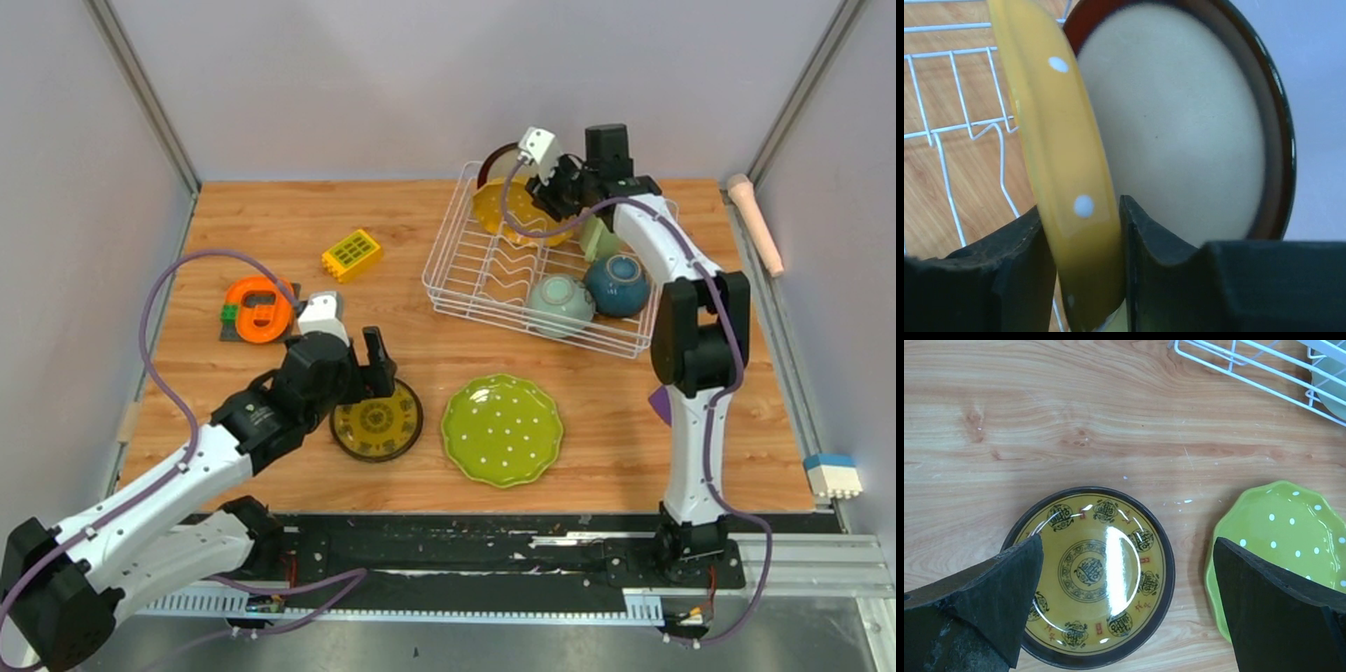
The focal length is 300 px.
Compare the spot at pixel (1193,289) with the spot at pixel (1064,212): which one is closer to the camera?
the spot at pixel (1193,289)
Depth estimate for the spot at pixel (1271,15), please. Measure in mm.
around 229 mm
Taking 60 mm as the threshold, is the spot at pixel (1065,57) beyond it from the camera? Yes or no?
yes
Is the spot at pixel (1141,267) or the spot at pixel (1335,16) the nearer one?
the spot at pixel (1141,267)
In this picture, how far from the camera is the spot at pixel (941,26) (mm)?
around 238 mm
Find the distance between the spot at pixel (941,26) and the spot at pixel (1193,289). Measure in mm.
around 292 mm
